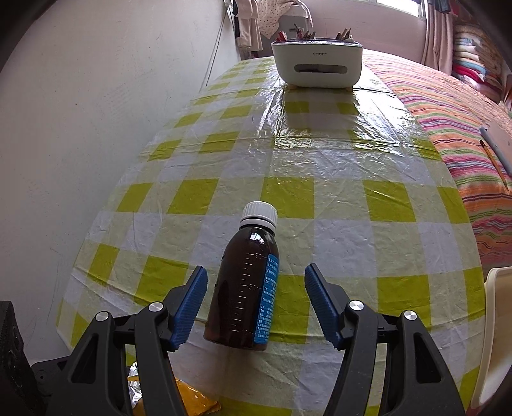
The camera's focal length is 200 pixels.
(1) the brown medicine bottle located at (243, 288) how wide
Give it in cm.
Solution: 4.1 cm
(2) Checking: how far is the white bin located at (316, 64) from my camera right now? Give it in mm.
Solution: 302 mm
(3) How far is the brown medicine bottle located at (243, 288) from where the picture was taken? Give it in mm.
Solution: 118 mm
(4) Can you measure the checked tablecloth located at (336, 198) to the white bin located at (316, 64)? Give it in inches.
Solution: 12.6 in
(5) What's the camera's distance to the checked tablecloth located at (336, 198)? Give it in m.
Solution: 0.191 m
